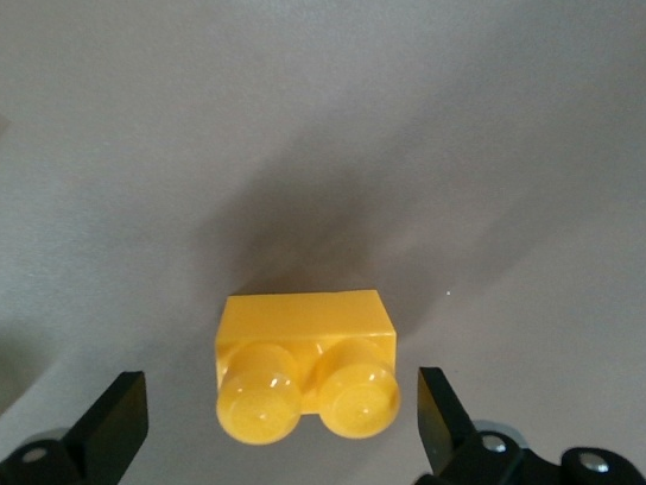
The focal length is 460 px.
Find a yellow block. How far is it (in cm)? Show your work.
Pixel: (301, 353)
Edge pixels: (217, 371), (395, 364)
Apparent size = √((395 − 217)² + (371 − 364)²) = 178 px
Real size ≈ 6.1 cm
Depth = focal length × real size / apparent size = 460 × 6.1 / 178 = 15.8 cm
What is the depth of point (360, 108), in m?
0.177
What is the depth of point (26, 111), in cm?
16.7
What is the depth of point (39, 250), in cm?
17.8
